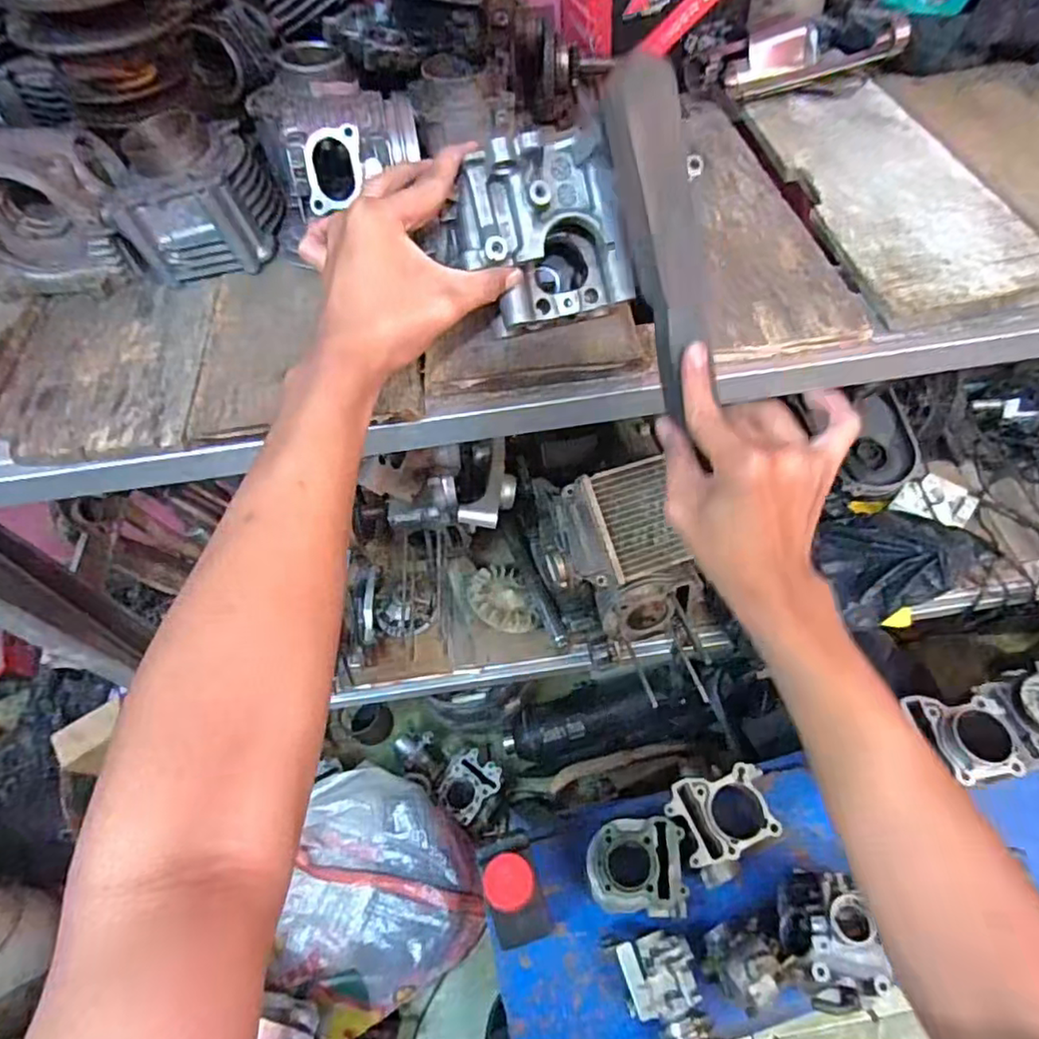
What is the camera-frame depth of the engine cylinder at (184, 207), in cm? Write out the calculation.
Opposite edges: (105, 205), (284, 205)
Actual size across the line of sight ≈ 15.4 cm
Apparent size = 284 - 105 = 179 px
Focal length ≈ 630 px
Distance = focal length * actual size / apparent size = 630 * 15.4 / 179 = 54.2 cm
